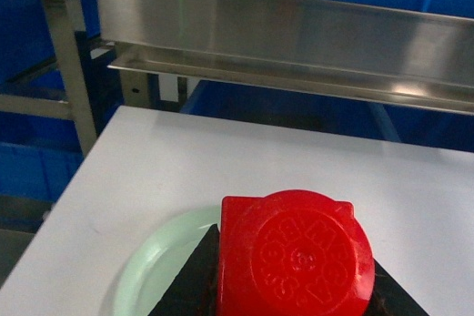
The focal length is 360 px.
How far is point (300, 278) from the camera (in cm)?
6.8
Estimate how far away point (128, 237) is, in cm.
34.4
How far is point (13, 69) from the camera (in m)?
0.666
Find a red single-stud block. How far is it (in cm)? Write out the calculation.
Pixel: (297, 265)
Endpoints: (219, 263), (373, 272)
Size in pixels = √((373 - 219)² + (272 - 263)²) = 154 px
Real size ≈ 3.0 cm
Depth = focal length × real size / size in pixels = 360 × 3.0 / 154 = 7.0 cm
